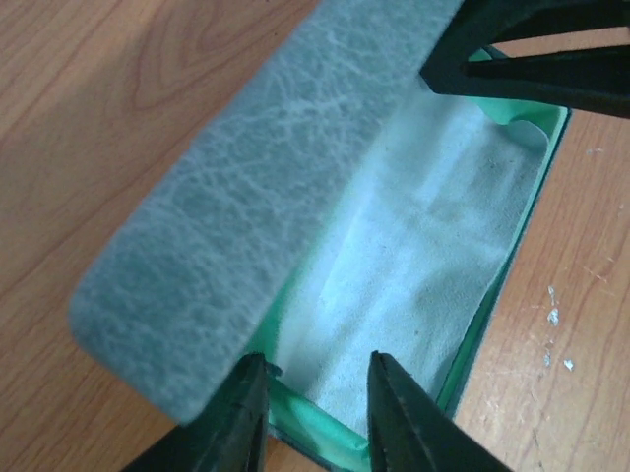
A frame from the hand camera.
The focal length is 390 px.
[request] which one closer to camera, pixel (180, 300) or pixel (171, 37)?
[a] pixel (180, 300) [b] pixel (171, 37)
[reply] [a] pixel (180, 300)
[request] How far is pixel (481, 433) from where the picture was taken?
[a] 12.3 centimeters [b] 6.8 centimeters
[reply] [a] 12.3 centimeters
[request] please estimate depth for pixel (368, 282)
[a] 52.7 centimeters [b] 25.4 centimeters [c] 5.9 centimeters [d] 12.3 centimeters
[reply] [d] 12.3 centimeters
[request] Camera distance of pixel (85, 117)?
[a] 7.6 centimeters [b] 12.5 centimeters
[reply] [b] 12.5 centimeters
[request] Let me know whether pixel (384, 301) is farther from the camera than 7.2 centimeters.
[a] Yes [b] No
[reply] [a] Yes
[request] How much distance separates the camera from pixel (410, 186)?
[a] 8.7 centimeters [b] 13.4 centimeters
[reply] [b] 13.4 centimeters
